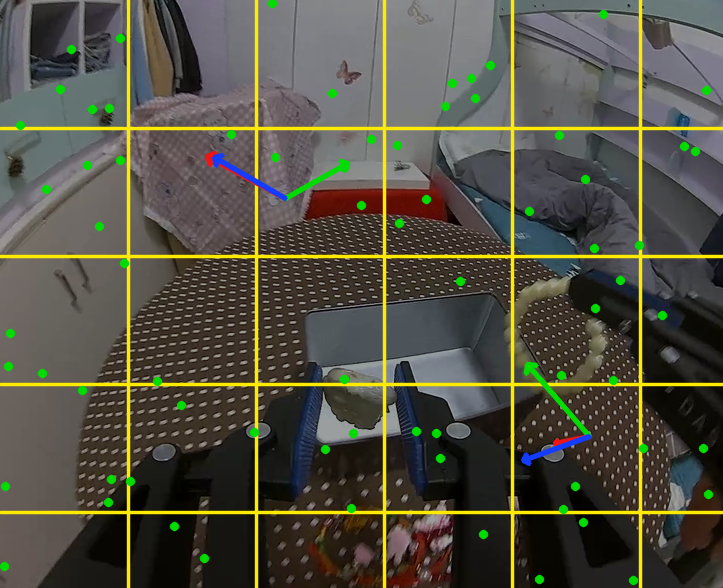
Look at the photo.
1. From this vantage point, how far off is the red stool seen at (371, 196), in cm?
139.0 cm
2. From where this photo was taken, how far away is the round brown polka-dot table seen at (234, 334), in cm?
27.3 cm
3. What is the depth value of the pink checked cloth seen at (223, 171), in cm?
85.7 cm
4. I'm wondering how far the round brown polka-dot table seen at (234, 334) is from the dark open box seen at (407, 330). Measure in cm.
15.6 cm
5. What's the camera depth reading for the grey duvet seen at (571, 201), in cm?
96.5 cm
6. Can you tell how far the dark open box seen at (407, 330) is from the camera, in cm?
23.5 cm
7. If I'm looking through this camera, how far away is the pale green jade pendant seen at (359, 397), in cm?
11.4 cm
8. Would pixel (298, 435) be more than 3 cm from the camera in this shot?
yep
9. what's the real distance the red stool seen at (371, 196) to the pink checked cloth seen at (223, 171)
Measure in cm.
71.3 cm
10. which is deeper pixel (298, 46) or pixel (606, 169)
pixel (606, 169)
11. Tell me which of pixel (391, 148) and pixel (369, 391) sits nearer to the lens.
pixel (369, 391)
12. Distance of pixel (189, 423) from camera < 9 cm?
nope
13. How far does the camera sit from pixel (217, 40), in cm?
99.9 cm
